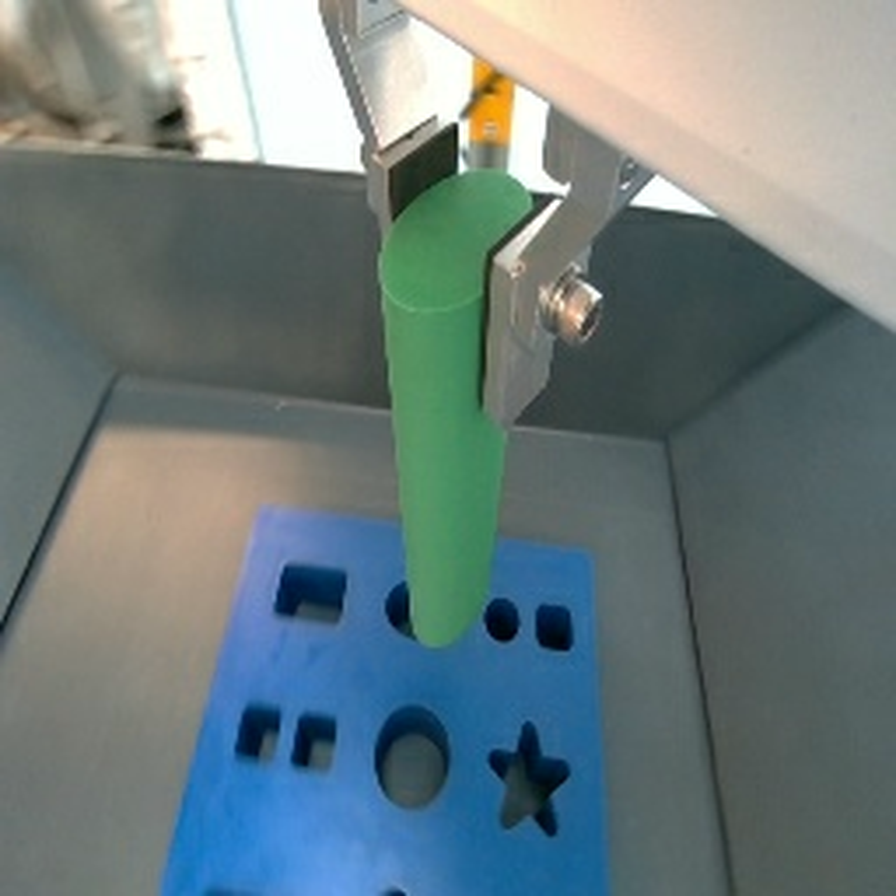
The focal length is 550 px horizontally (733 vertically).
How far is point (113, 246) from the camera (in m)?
0.419
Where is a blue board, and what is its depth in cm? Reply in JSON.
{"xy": [295, 785], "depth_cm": 29.8}
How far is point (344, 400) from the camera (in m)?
0.475
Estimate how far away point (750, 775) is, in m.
0.334
